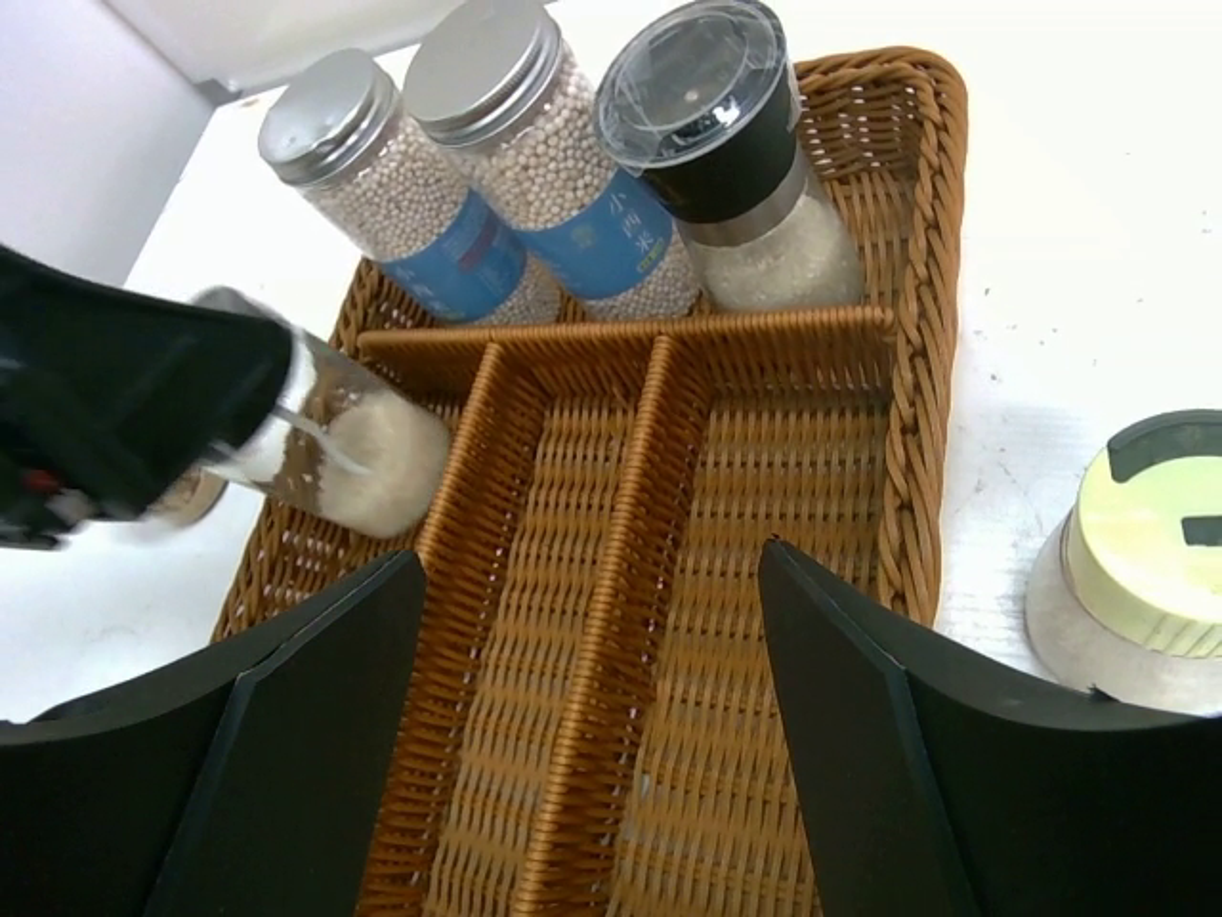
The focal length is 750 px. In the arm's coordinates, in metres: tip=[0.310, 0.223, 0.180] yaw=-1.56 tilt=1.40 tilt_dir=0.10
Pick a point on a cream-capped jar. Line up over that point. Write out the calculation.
Cream-capped jar: pixel (1146, 554)
Spot straight below the gripper: (792, 703)
Gap right in the image ≈ 0.101 m
Gap up in the image ≈ 0.003 m
Image right, in the arm's axes = (cos(yaw), sin(yaw)) = (cos(-1.56), sin(-1.56)) = (0.011, -1.000)
Image up, in the arm's axes = (-sin(yaw), cos(yaw)) = (1.000, 0.011)
Move = gap right × image right + gap up × image up = 0.101 × (0.011, -1.000) + 0.003 × (1.000, 0.011) = (0.004, -0.101) m
Target = tip + move = (0.310, 0.223) + (0.004, -0.101) = (0.314, 0.122) m
Length of the move = √(0.004² + (-0.101)²) = 0.101 m
Lined up already (within 0.02 m)? 0.101 ≥ 0.02, so no
